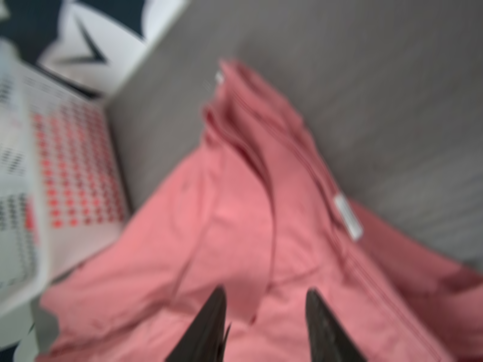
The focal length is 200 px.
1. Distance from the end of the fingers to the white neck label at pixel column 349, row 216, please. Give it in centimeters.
9
